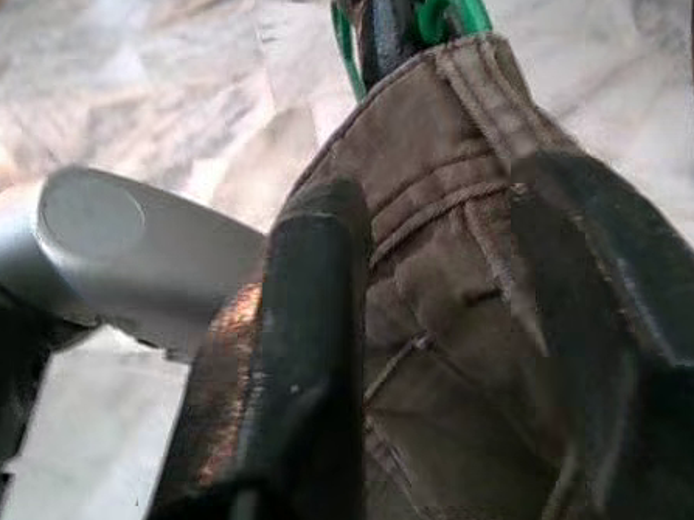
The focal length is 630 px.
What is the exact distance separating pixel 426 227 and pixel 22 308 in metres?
0.266

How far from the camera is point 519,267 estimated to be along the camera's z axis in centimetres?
10.3

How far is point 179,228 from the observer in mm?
363

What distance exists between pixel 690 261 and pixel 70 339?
1.109 ft

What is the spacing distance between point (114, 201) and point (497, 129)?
0.285 meters

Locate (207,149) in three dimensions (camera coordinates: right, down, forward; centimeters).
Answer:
(-31.0, -24.7, 140.4)

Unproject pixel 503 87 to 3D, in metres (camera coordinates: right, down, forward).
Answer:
(0.029, -0.032, 0.111)

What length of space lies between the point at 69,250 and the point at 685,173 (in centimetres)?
97.7

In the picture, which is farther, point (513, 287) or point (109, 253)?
point (109, 253)

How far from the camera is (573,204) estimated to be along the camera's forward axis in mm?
72

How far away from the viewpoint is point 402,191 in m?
0.122

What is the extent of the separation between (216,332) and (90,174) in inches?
12.12

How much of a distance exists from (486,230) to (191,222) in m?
0.286

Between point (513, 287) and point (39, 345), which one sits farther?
point (39, 345)

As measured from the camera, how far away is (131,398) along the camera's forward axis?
110.5cm

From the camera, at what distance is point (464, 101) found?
0.365 ft

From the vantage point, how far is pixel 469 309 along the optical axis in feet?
0.370

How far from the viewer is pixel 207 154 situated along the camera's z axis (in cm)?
139.6

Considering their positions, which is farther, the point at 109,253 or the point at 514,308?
the point at 109,253

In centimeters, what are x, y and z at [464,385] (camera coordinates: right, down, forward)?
(2.3, 2.4, 12.0)

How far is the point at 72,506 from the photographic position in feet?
3.365
